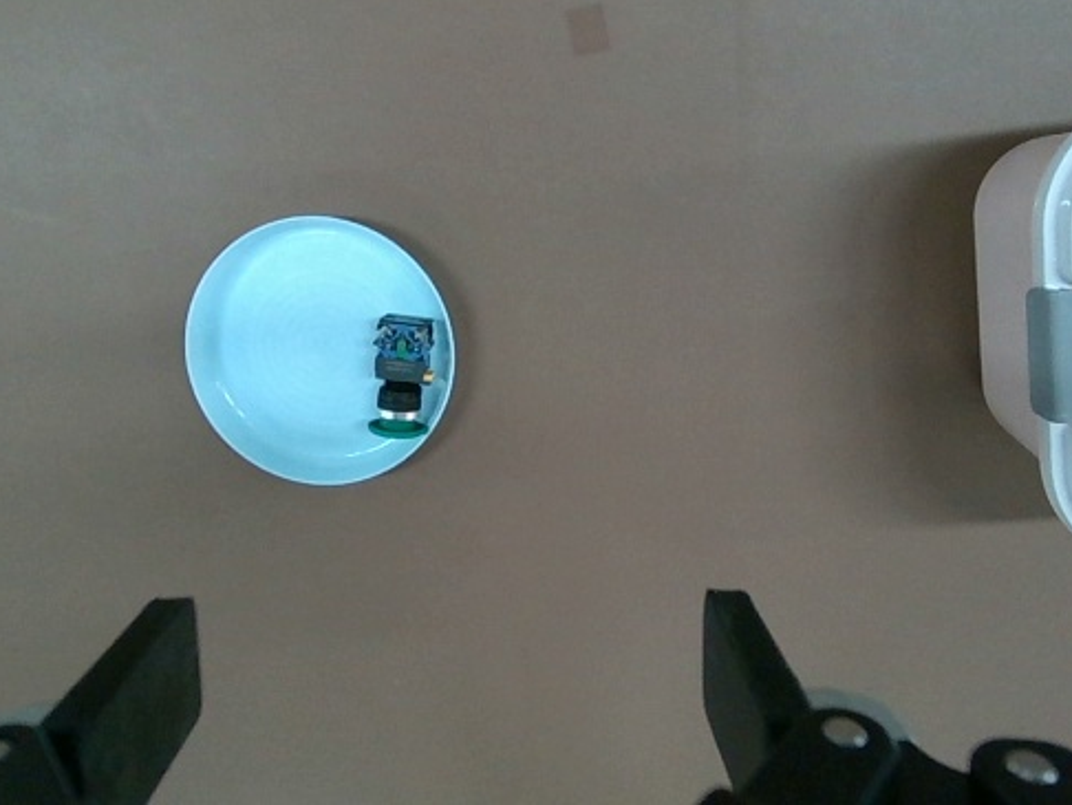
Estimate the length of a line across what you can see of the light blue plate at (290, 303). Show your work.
Actual size: about 18.3 cm
Edges: (319, 217), (319, 484)
Size in the image = 484 - 217 = 267 px
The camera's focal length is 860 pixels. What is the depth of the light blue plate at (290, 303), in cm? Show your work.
Distance = focal length * actual size / size in the image = 860 * 18.3 / 267 = 58.9 cm
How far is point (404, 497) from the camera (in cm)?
60.2
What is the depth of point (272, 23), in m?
0.558
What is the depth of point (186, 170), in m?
0.578
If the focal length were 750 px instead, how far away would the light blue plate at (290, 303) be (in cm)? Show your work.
Distance = focal length * actual size / size in the image = 750 * 18.3 / 267 = 51.4 cm
